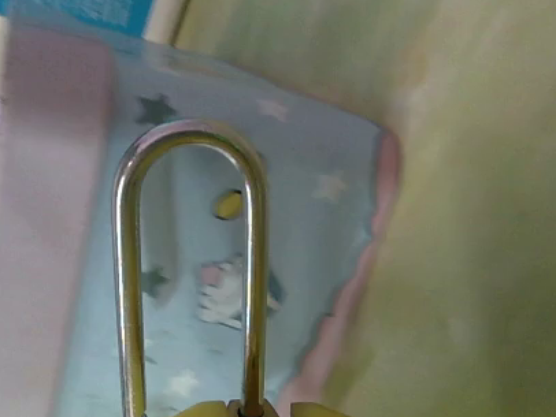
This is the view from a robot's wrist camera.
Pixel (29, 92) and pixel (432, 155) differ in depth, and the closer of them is pixel (29, 92).
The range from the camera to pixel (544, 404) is 0.077 meters.
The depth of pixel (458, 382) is 0.090 meters.
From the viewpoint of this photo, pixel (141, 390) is 0.096 meters away.
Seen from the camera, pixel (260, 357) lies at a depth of 0.095 meters.
